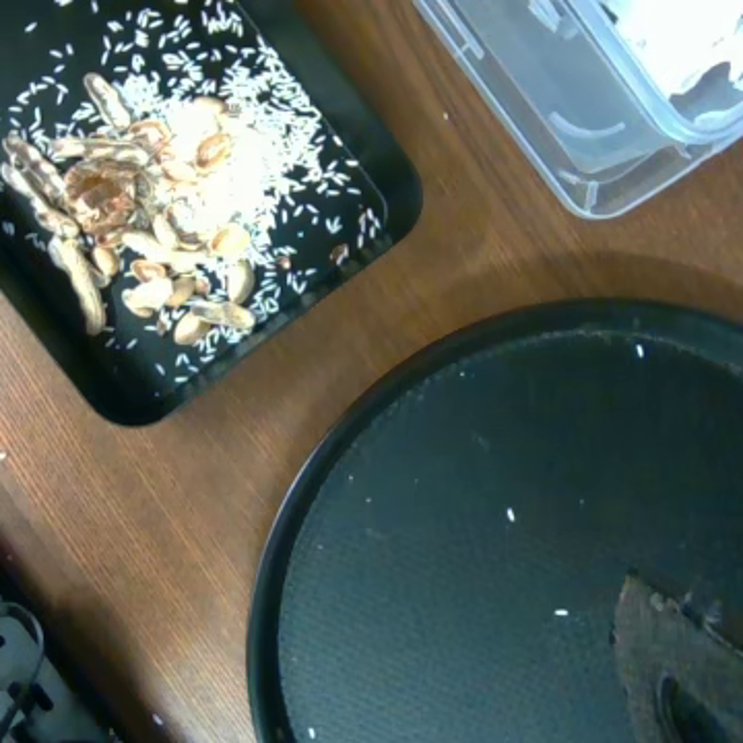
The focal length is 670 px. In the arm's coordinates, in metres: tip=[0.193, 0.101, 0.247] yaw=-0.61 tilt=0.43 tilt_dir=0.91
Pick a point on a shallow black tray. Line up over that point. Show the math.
Shallow black tray: at (607, 440)
Spot straight below the gripper: (280, 425)
Error right in the picture: about 0.175 m
Error up in the picture: about -0.007 m
Picture right, in the arm's axes = (cos(yaw), sin(yaw)) = (cos(-0.61), sin(-0.61)) = (0.820, -0.573)
Picture up, in the arm's axes = (-sin(yaw), cos(yaw)) = (0.573, 0.820)
Move = error right * picture right + error up * picture up = 0.175 * (0.820, -0.573) + (-0.007) * (0.573, 0.820) = (0.139, -0.106) m
Target = tip + move = (0.193, 0.101) + (0.139, -0.106) = (0.332, -0.005) m
Distance to move = sqrt(0.139^2 + (-0.106)^2) = 0.175 m
Lined up before moving (within 0.02 m)? 0.175 >= 0.02, so no
